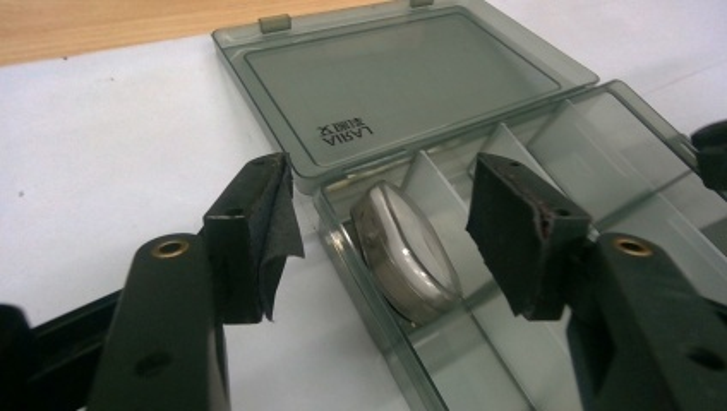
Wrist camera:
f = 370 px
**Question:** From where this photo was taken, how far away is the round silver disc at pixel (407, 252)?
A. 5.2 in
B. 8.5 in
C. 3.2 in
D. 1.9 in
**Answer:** A

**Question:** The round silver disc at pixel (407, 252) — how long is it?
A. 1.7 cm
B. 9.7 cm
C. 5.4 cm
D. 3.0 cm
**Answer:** C

